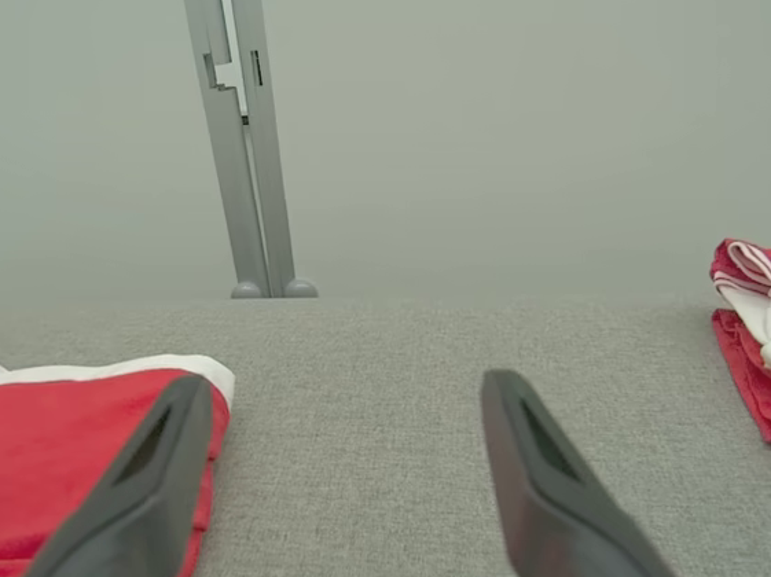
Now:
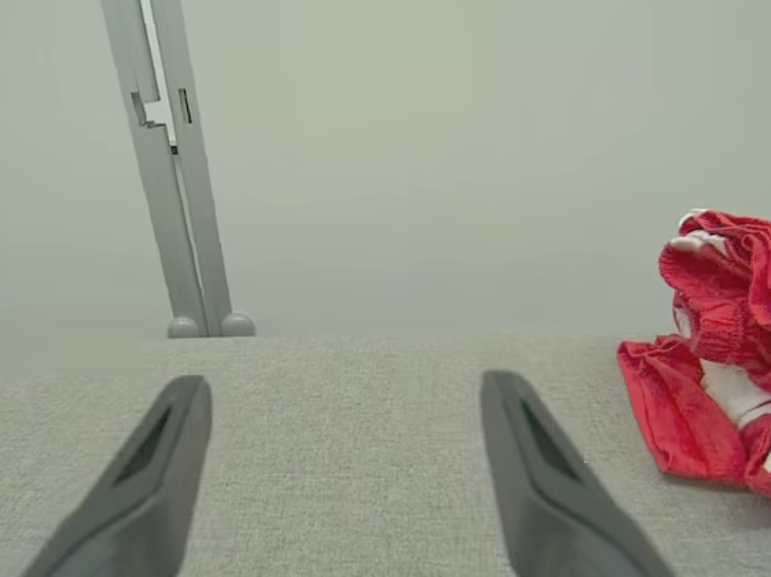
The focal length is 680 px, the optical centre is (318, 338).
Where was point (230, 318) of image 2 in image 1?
[293, 284]
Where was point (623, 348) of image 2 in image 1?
[716, 316]
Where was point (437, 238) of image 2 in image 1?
[508, 208]
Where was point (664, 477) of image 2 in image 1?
[767, 443]
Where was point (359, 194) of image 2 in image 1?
[429, 161]
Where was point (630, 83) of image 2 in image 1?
[719, 48]
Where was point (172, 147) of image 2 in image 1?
[242, 117]
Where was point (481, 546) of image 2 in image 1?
hidden
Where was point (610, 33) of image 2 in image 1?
out of view
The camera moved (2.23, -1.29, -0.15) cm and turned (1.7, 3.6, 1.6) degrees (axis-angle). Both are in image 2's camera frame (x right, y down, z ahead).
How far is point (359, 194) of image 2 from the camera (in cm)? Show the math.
Match in image 1: (429, 161)
Lens distortion: small
With the camera's turn undone = (429, 161) rotated by (-1.7, -3.6, -1.6) degrees = (380, 181)
Disparity in x = 380 − 359 = 21 px
Pixels from centre = 380 − 318 = 62 px
Depth = (focal length × move right − pixels from centre × move ahead) / disparity = (680 × 2.23 − 62 × (-0.15)) / 21 = (1516.4 − (-9.3)) / 21 = 1525.7 / 21 = 72.7 cm
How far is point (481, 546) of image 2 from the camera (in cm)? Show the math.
Match in image 1: hidden, so can't triangulate
Depth ≈ 27.4 cm
